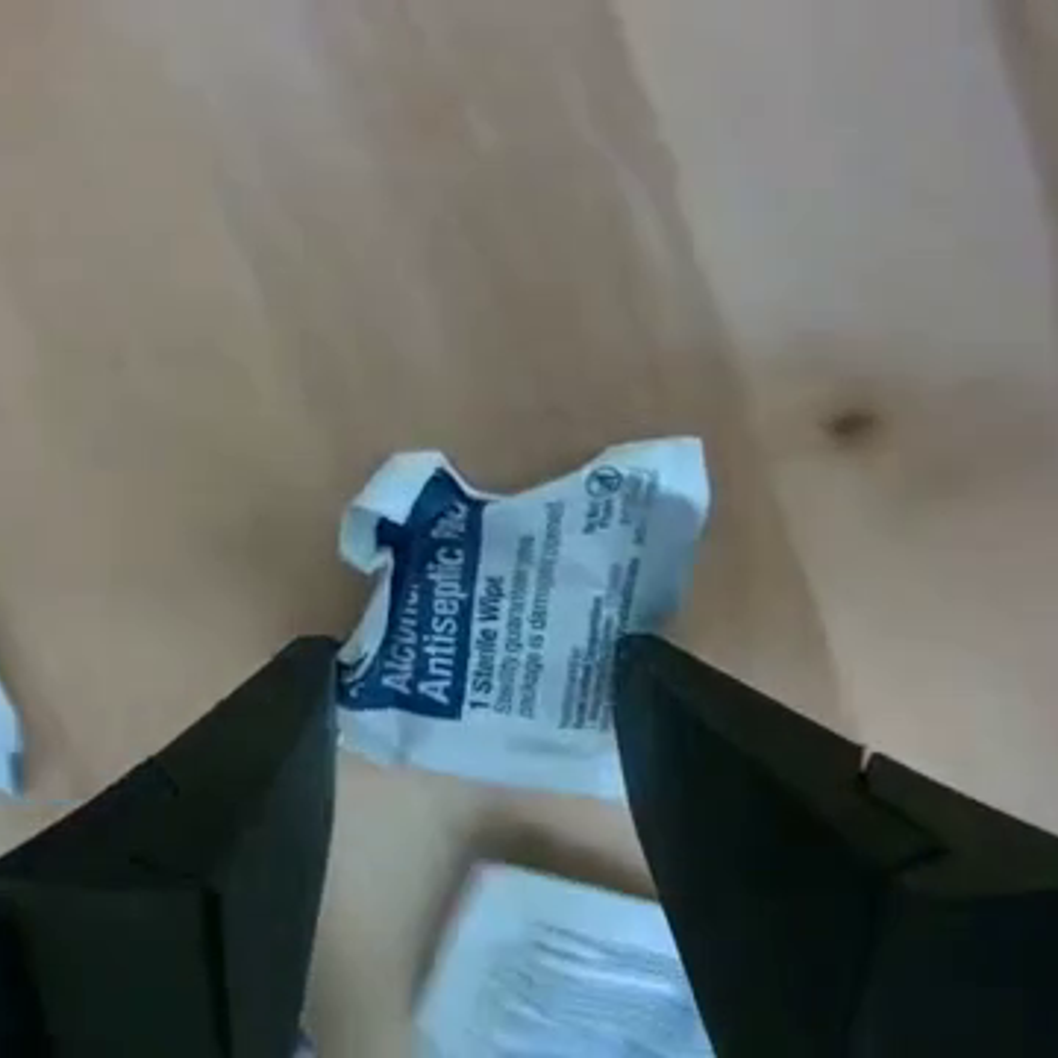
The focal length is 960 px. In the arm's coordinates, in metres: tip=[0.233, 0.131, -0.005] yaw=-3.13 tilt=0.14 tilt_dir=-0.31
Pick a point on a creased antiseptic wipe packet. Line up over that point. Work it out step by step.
Creased antiseptic wipe packet: at (515, 618)
Going straight down, the gripper lands at: (499, 680)
Gap right in the image ≈ 0.001 m
Gap up in the image ≈ 0.008 m
Image right, in the arm's axes = (cos(yaw), sin(yaw)) = (cos(-3.13), sin(-3.13)) = (-1.000, -0.012)
Image up, in the arm's axes = (-sin(yaw), cos(yaw)) = (0.012, -1.000)
Move = gap right * image right + gap up * image up = 0.001 * (-1.000, -0.012) + 0.008 * (0.012, -1.000) = (-0.001, -0.008) m
Goal = tip + move = (0.233, 0.131) + (-0.001, -0.008) = (0.232, 0.123) m
Length of the move = sqrt((-0.001)^2 + (-0.008)^2) = 0.008 m
Lined up to begin with (within 0.02 m)? 0.008 < 0.02, so yes
